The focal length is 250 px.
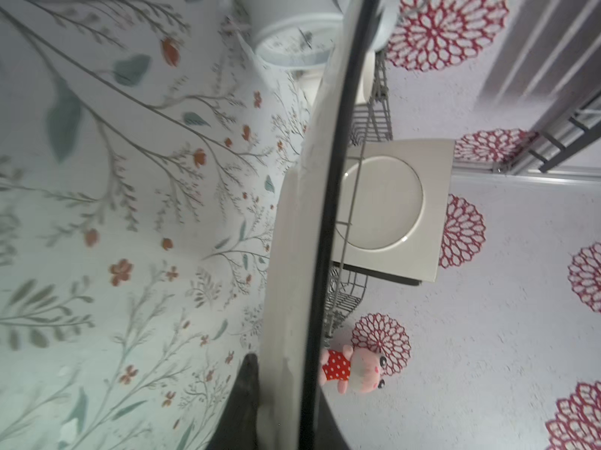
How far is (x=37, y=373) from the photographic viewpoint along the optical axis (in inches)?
4.92

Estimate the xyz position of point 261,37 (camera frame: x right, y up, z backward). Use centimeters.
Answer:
(-3.2, 14.1, -19.9)

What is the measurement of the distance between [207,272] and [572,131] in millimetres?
633

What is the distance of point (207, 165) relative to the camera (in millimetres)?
209

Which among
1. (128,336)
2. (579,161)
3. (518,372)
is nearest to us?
(128,336)

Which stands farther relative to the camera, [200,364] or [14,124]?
[200,364]

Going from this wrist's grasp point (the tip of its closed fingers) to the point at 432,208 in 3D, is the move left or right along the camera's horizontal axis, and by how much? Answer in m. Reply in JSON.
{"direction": "right", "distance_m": 0.204}

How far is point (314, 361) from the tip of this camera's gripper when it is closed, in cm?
4.5

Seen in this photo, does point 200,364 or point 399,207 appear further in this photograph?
point 399,207

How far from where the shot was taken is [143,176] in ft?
0.523

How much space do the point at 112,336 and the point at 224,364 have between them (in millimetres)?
154

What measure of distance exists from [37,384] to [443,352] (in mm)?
845

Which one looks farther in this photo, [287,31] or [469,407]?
[469,407]

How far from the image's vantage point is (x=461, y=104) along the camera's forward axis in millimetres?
525

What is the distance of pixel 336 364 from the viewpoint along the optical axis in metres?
0.734

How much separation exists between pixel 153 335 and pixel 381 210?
36.6 cm

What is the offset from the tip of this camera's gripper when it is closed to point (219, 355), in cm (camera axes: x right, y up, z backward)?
(-8.3, -8.6, -17.8)

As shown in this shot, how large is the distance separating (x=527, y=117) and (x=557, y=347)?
1.717 feet

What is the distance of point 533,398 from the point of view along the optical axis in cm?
65.7

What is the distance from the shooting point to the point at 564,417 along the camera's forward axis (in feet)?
2.086

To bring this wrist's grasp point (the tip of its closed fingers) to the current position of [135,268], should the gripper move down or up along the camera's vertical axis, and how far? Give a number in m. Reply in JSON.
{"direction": "up", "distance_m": 0.022}

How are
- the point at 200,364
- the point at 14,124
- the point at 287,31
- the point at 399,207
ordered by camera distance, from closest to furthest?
the point at 14,124 < the point at 287,31 < the point at 200,364 < the point at 399,207

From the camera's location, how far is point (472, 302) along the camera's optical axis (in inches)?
28.56

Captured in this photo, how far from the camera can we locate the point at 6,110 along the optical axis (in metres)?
0.099

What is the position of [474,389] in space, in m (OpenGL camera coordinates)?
(0.453, -0.405, -0.697)

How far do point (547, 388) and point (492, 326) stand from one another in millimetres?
154

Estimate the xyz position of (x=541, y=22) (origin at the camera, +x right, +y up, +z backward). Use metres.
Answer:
(0.303, 0.240, -0.341)
